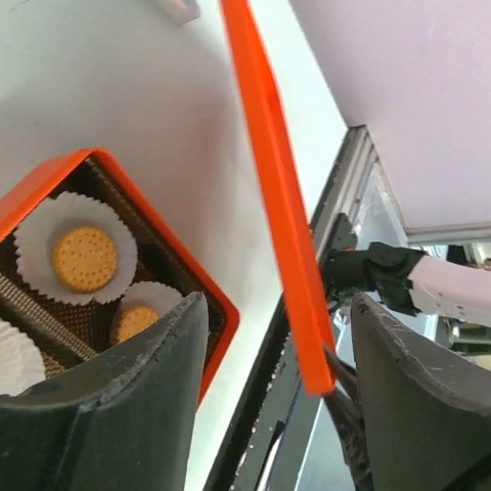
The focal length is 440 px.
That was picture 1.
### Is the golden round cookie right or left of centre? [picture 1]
Left

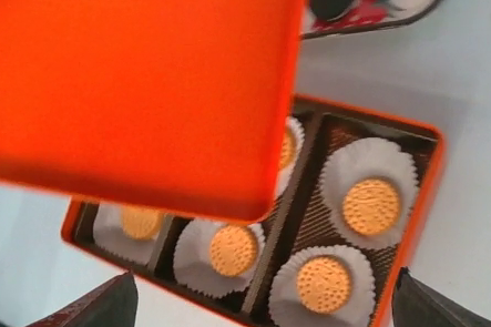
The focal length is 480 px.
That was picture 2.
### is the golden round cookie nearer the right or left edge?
Right

